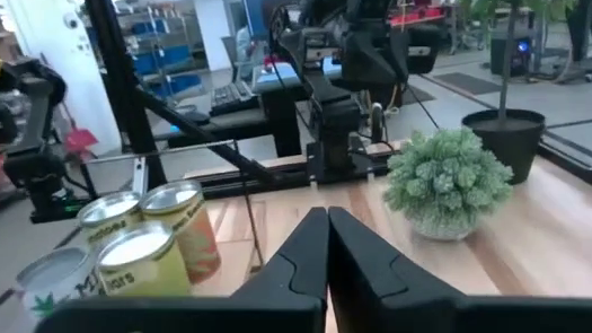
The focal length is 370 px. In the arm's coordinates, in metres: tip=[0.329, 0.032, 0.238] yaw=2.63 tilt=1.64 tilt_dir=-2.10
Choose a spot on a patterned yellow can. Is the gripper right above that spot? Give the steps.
Patterned yellow can: pixel (111, 215)
Where the gripper would land: below the picture
Error right in the picture ≈ -0.214 m
Error up in the picture ≈ 0.248 m
Picture right, in the arm's axes = (cos(yaw), sin(yaw)) = (cos(2.63), sin(2.63)) = (-0.872, 0.490)
Picture up, in the arm's axes = (-sin(yaw), cos(yaw)) = (-0.490, -0.872)
Move = error right × picture right + error up × picture up = -0.214 × (-0.872, 0.490) + 0.248 × (-0.490, -0.872) = (0.065, -0.321) m
New position = tip + move = (0.329, 0.032) + (0.065, -0.321) = (0.394, -0.289) m
Length of the move = √(0.065² + (-0.321)²) = 0.328 m
Lined up (within 0.02 m)? 0.328 ≥ 0.02, so no
